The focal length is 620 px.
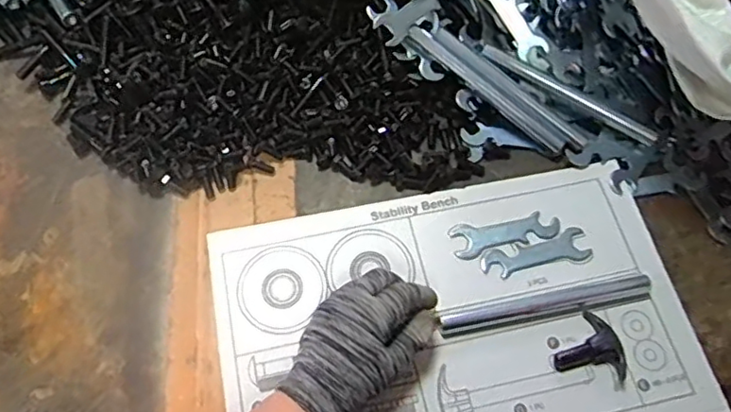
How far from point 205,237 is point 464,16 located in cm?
32.4

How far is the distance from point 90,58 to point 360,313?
0.360 m

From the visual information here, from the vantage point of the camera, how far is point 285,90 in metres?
0.572

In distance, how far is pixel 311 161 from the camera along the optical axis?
56.6cm

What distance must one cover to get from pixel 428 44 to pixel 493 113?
8.9 centimetres

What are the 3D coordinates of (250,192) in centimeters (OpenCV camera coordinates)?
(-10.3, -1.2, 55.4)

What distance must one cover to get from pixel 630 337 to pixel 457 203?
17.9 cm

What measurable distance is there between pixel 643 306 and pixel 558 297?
0.229 ft

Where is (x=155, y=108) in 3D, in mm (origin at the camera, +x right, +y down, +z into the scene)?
(-185, -86, 544)

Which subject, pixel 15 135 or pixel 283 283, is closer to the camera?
pixel 283 283

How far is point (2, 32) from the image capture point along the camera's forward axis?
625mm

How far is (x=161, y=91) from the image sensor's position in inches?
21.39

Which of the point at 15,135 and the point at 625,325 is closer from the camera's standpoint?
the point at 625,325

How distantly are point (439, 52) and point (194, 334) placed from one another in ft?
1.076

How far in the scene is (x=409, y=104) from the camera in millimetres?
572

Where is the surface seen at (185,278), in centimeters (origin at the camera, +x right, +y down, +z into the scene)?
(-15.0, 6.0, 51.4)

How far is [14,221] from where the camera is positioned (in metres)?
0.539

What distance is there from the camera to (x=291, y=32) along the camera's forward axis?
1.913 feet

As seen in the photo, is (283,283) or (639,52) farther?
(639,52)

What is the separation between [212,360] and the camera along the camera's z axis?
19.09 inches

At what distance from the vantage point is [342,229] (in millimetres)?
534
